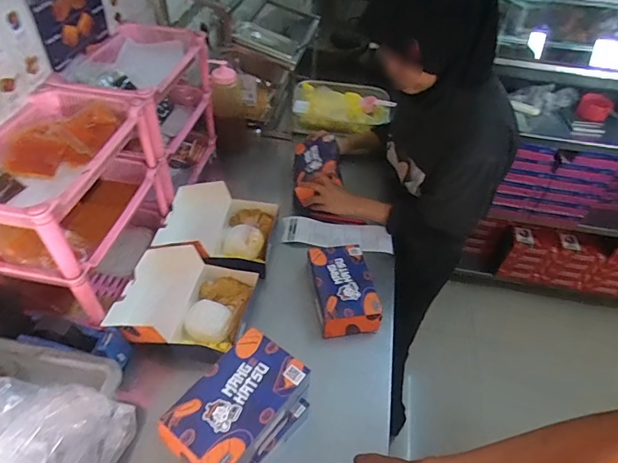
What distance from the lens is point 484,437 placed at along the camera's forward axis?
233.5 centimetres

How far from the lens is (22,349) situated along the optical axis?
0.66 meters

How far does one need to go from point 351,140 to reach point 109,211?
0.68 metres

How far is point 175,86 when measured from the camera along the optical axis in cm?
103.8

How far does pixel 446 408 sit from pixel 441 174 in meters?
1.93

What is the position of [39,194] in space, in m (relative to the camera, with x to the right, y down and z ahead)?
(-0.416, -0.058, 0.652)

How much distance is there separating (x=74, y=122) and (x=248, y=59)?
57.6 centimetres

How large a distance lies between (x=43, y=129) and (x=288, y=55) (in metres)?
0.63

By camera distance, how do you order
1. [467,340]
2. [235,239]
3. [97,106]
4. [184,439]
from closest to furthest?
[184,439]
[97,106]
[235,239]
[467,340]

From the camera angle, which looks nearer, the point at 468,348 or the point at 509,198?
the point at 509,198

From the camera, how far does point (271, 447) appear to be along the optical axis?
63.3 centimetres

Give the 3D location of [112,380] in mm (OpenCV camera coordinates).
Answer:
(-301, 229, 647)

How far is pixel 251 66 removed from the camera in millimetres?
1199

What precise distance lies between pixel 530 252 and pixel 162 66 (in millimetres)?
1614

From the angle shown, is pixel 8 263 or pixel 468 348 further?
pixel 468 348

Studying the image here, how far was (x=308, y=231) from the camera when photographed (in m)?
1.01

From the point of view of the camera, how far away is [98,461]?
564mm

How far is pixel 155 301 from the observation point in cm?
82.0

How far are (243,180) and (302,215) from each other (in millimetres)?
285

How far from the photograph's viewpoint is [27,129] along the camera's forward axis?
707mm

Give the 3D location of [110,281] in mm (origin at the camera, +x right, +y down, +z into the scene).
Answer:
(-412, 104, 876)

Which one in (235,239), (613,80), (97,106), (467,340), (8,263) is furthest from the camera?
(467,340)

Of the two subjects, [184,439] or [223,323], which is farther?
[223,323]
